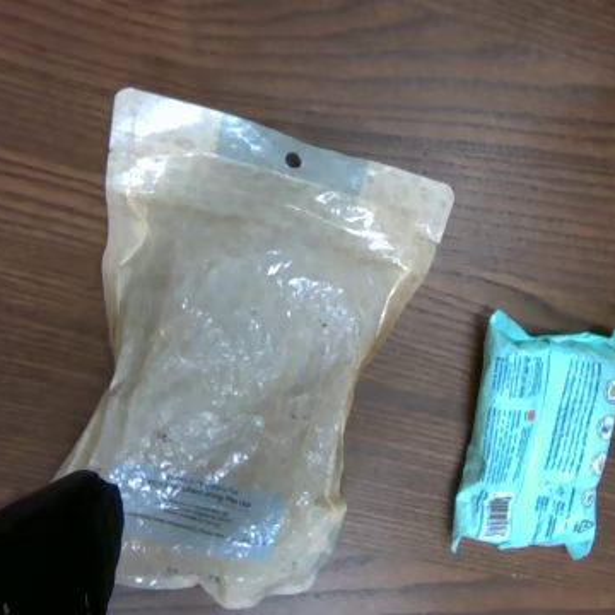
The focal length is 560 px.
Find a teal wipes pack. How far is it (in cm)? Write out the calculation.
Position in the image: (554, 374)
Edge pixels: (521, 545), (560, 335)
Apparent size = √((560 - 521)² + (545 - 335)²) = 214 px
Real size ≈ 11.5 cm
Distance = focal length × real size / apparent size = 560 × 11.5 / 214 = 30.1 cm
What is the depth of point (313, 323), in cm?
25.2
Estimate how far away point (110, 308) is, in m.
0.247
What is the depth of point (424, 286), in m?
0.292
